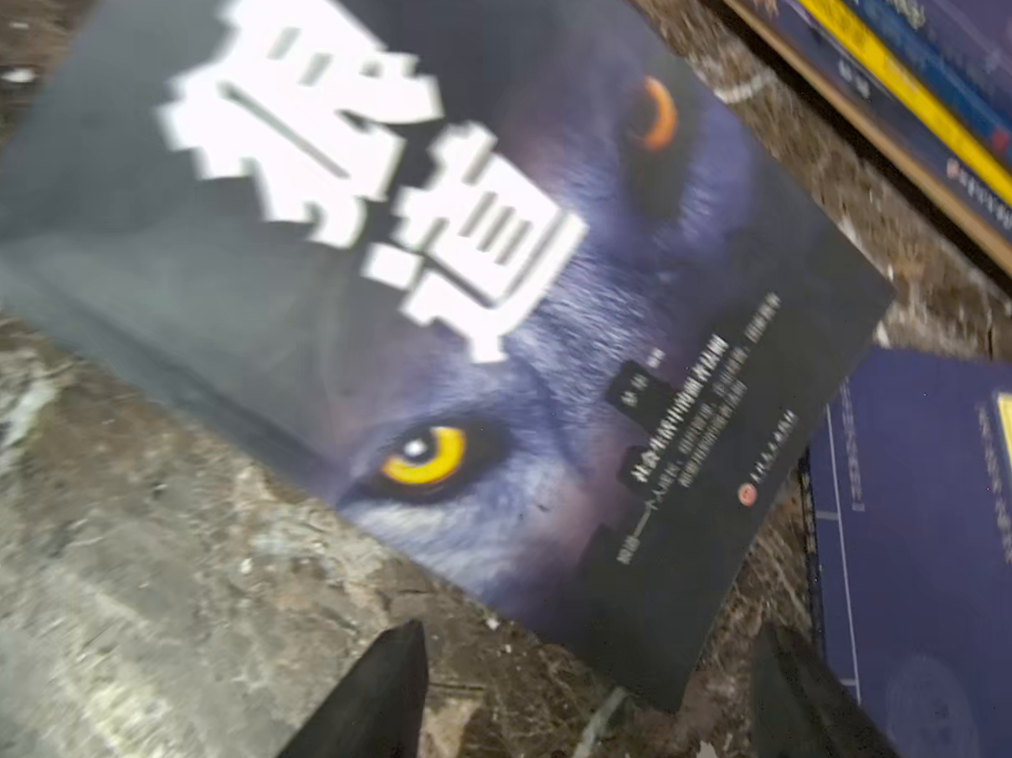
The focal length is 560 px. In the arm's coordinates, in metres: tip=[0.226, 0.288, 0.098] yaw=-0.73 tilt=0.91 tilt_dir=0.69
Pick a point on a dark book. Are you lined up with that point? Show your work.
Dark book: at (375, 196)
Going straight down, the gripper lands at: (530, 639)
Offset right in the image: about -0.046 m
Offset up in the image: about 0.090 m
Image right, in the arm's axes = (cos(yaw), sin(yaw)) = (cos(-0.73), sin(-0.73)) = (0.745, -0.667)
Image up, in the arm's axes = (-sin(yaw), cos(yaw)) = (0.667, 0.745)
Move = offset right * image right + offset up * image up = -0.046 * (0.745, -0.667) + 0.090 * (0.667, 0.745) = (0.026, 0.098) m
Goal = tip + move = (0.226, 0.288) + (0.026, 0.098) = (0.252, 0.386) m
Length of the move = sqrt(0.026^2 + 0.098^2) = 0.101 m
Lined up (within 0.02 m)? 0.101 >= 0.02, so no
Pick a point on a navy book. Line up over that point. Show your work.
Navy book: at (988, 617)
Going straight down, the gripper lands at: (530, 639)
Offset right in the image: about 0.162 m
Offset up in the image: about 0.003 m
Image right, in the arm's axes = (cos(yaw), sin(yaw)) = (cos(-0.73), sin(-0.73)) = (0.745, -0.667)
Image up, in the arm's axes = (-sin(yaw), cos(yaw)) = (0.667, 0.745)
Move = offset right * image right + offset up * image up = 0.162 * (0.745, -0.667) + 0.003 * (0.667, 0.745) = (0.123, -0.106) m
Goal = tip + move = (0.226, 0.288) + (0.123, -0.106) = (0.349, 0.182) m
Length of the move = sqrt(0.123^2 + (-0.106)^2) = 0.162 m
Lined up to begin with (within 0.02 m)? 0.162 >= 0.02, so no
